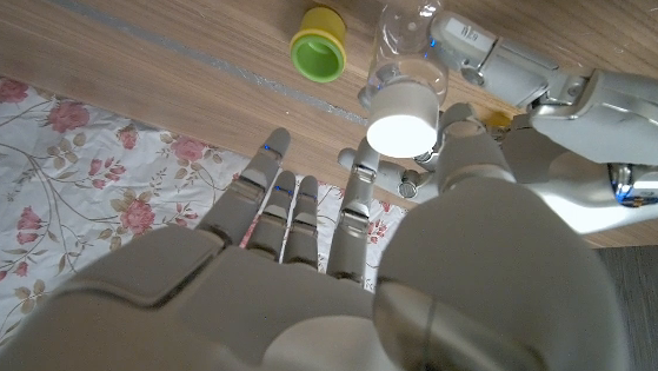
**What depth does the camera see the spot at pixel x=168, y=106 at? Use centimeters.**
44.8 centimeters

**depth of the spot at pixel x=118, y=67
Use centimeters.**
38.0 centimeters

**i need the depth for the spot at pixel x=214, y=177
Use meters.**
0.558 meters

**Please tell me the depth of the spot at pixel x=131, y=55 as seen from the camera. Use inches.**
13.9 inches

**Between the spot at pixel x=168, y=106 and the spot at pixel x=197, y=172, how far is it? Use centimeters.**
14.2 centimeters

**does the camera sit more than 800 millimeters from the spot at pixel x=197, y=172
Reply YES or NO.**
NO

